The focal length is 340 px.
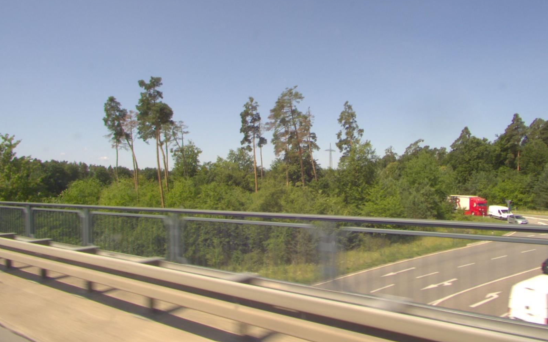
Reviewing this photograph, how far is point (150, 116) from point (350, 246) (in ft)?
123

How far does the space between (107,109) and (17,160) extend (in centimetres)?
3401

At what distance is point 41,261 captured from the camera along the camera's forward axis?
14.7 ft

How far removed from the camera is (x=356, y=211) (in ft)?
177

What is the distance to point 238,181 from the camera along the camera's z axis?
238 ft

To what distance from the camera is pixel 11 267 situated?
6012 millimetres

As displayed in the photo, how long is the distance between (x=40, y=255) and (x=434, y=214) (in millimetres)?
72832

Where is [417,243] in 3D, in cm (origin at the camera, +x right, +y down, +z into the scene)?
(2141, 1038, 4910)

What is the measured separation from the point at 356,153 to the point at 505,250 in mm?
27421

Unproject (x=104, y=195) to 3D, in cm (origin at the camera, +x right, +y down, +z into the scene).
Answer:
(-2738, 394, 5602)

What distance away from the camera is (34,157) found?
29747 mm

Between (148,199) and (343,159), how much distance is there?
3467 centimetres

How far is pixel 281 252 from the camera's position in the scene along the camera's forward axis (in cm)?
3852

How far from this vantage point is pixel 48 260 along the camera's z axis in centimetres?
447

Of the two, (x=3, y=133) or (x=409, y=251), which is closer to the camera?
(x=3, y=133)

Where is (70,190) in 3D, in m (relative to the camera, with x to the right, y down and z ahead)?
(-37.88, 3.54, 64.83)

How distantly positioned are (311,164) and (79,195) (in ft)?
150

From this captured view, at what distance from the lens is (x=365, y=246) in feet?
147

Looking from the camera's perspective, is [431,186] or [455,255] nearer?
[455,255]

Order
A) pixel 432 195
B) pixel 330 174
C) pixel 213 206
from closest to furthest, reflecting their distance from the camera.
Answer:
pixel 213 206, pixel 330 174, pixel 432 195

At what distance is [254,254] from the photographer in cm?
3770

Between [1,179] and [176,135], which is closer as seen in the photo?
[1,179]

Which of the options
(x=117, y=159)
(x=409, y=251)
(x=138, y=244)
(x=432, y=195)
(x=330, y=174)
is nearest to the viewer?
(x=138, y=244)
